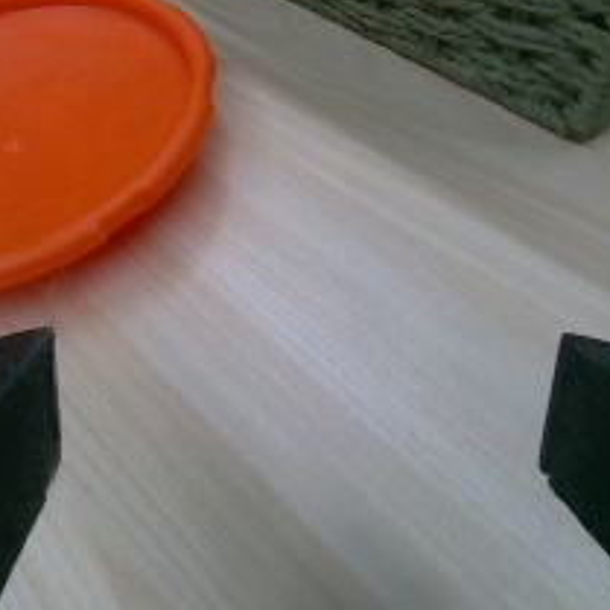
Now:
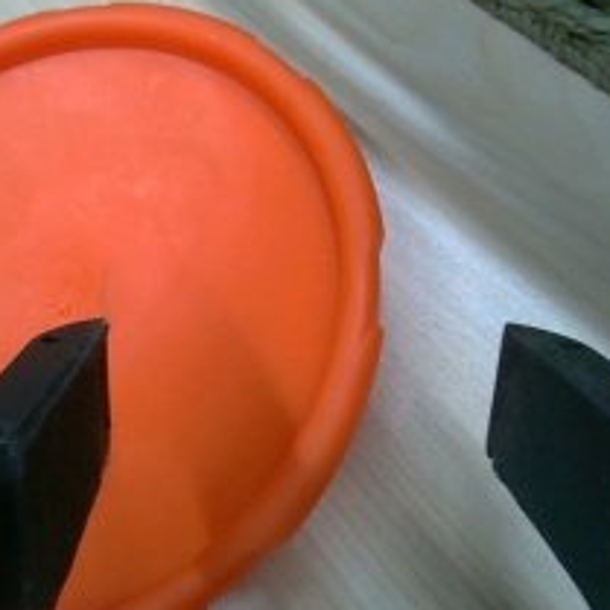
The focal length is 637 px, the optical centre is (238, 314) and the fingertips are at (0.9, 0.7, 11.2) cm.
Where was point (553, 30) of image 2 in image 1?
out of view
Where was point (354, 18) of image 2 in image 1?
[204, 2]
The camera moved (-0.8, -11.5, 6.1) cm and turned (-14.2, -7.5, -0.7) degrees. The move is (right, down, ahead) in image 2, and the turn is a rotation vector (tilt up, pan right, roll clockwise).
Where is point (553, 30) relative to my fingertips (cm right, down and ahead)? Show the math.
Match in image 1: out of view, so can't triangulate
Depth: about 14.1 cm
Right of the camera = (x - centre x) * depth / focal length = (553 - 238) * 14.1 / 637 = 7.0 cm
Down from the camera = (y - centre y) * depth / focal length = (30 - 314) * 14.1 / 637 = -6.3 cm
From the fingertips = (right, down, depth) - fingertips = (7.0, -6.3, 14.1) - (0.9, 0.7, 11.2) = (6.1, -7.0, 2.9) cm
Between the fingers? no
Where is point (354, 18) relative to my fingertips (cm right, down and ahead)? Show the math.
Match in image 1: (204, 2)
Lens distortion: small
Corrected for the turn = (204, 2) rotated by (14.2, 7.5, 0.7) degrees = (295, -227)
Disparity in y = -227 - 18 = -245 px
Pixels from centre = -227 - 314 = -541 px
Depth = (focal length * move down - pixels from centre * move ahead) / disparity = (637 * (-11.5) - (-541) * 6.1) / (-245) = (-7325.5 - (-3300.1)) / (-245) = -4025.4 / (-245) = 16.4 cm
Right of the camera = (x - centre x) * depth / focal length = (354 - 238) * 16.4 / 637 = 3.0 cm
Down from the camera = (y - centre y) * depth / focal length = (18 - 314) * 16.4 / 637 = -7.6 cm
From the fingertips = (right, down, depth) - fingertips = (3.0, -7.6, 16.4) - (0.9, 0.7, 11.2) = (2.1, -8.3, 5.2) cm
Between the fingers? no
